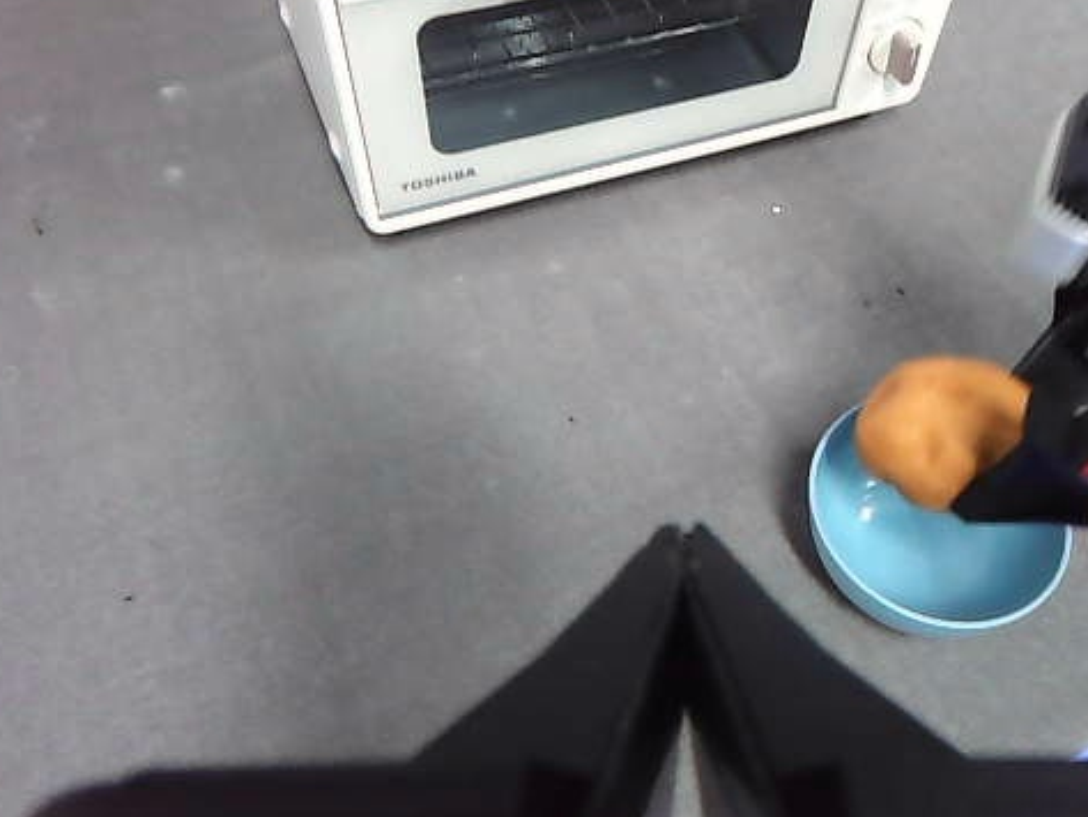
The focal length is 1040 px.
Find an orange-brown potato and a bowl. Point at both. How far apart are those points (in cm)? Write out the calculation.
Orange-brown potato: pixel (944, 415), depth ~ 43.6 cm
Bowl: pixel (928, 571), depth ~ 50.5 cm
Offset in the image plane ~ 8.1 cm
Depth offset = 50.5 - 43.6 = 6.9 cm
Straight-line distance = sqrt(offset in the image plane**2 + depth offset**2) = sqrt(8.1**2 + 6.9**2) = 10.6 cm
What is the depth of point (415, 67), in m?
0.503
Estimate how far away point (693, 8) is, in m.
0.550
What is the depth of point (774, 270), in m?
0.622
